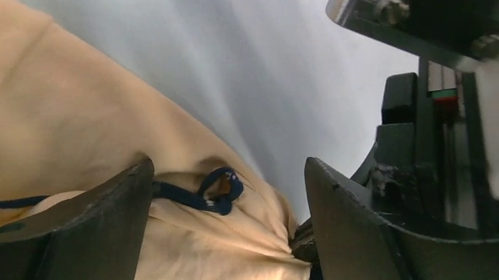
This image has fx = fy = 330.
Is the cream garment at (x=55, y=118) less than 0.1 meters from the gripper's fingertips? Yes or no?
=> yes
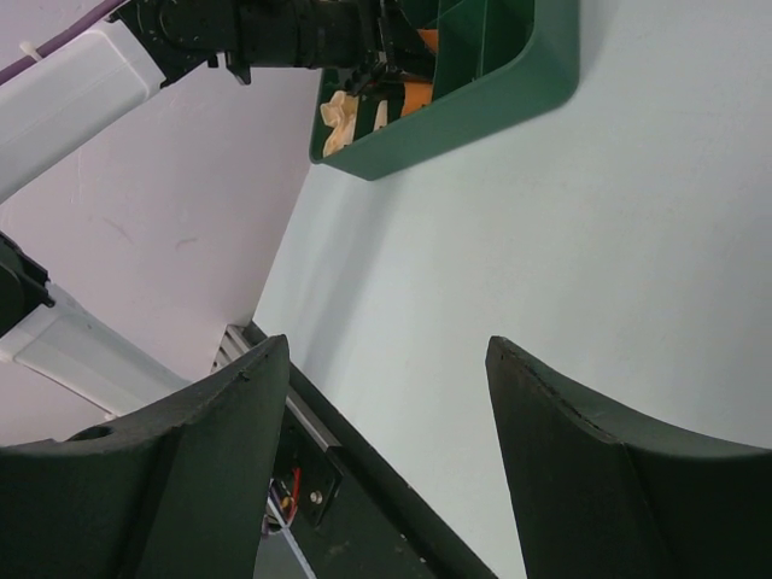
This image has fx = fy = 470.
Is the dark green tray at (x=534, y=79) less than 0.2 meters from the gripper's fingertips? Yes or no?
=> no
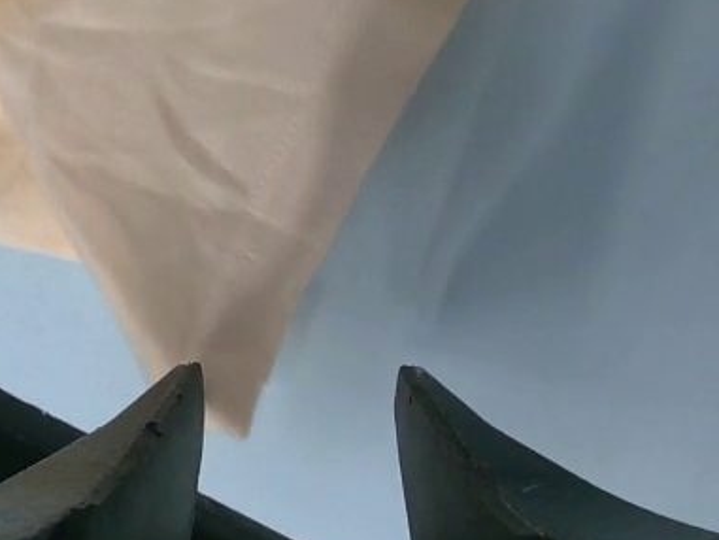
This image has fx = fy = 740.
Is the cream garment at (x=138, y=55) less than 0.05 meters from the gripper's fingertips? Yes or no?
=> no
